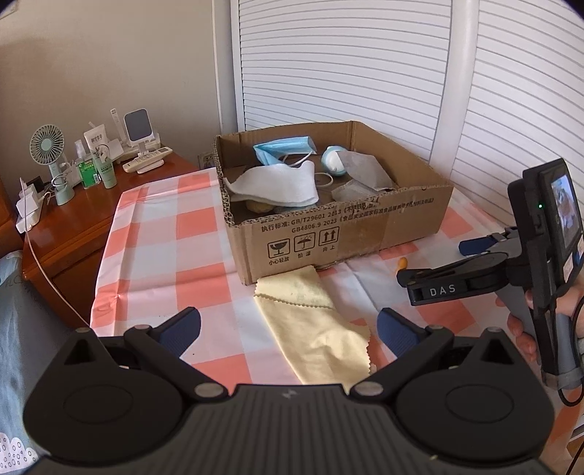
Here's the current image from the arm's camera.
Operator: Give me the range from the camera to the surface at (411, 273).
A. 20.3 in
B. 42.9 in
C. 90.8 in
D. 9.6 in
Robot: D
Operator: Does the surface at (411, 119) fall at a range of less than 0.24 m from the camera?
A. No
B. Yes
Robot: A
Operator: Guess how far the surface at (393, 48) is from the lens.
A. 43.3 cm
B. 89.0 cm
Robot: A
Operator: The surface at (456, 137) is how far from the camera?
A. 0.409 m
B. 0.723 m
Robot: A
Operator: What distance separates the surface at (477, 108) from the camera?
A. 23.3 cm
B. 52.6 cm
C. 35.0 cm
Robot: C
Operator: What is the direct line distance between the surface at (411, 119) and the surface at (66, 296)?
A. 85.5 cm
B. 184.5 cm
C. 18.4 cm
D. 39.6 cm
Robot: A
